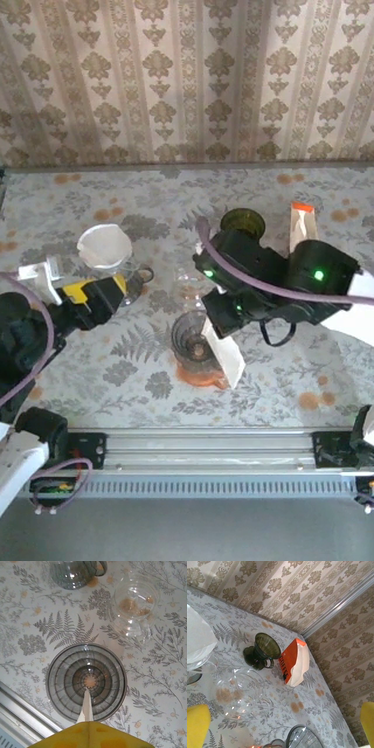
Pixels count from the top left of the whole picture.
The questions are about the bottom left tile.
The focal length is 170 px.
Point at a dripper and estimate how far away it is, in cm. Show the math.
Location: (63, 684)
Endpoints: (45, 684), (126, 680)
Size in the image = √((126 - 45)² + (684 - 680)²) = 81 px
Real size ≈ 10.6 cm
Depth = focal length × real size / size in the image = 170 × 10.6 / 81 = 22.2 cm
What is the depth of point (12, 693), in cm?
40.4
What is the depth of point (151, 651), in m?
0.369
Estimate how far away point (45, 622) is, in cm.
40.6
